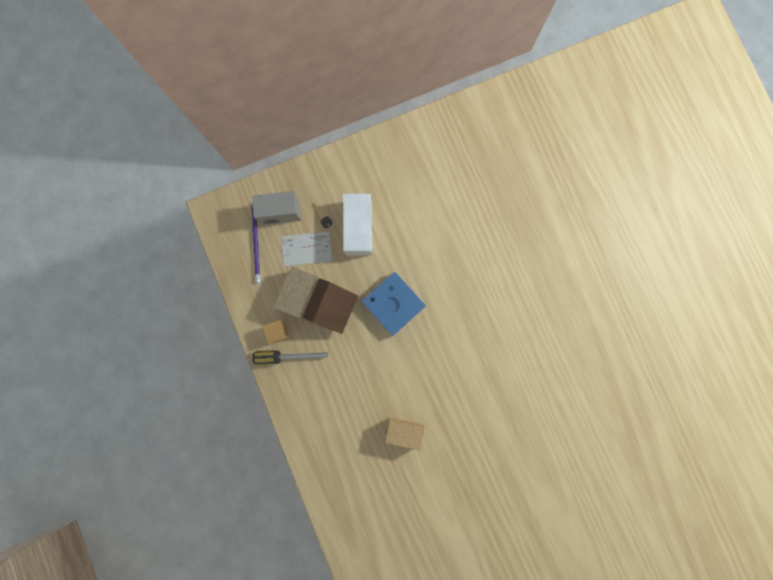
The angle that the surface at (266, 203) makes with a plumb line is 90°.
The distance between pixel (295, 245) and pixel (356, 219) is 128 millimeters.
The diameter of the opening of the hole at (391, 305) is 28 millimeters.
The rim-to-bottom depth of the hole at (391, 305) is 6 millimeters.
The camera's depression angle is 85°.
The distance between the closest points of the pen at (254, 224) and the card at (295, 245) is 42 millimeters.
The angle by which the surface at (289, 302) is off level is 0°.
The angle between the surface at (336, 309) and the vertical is 43°.
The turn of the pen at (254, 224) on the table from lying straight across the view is 86°.
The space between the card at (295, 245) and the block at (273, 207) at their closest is 24 millimeters.
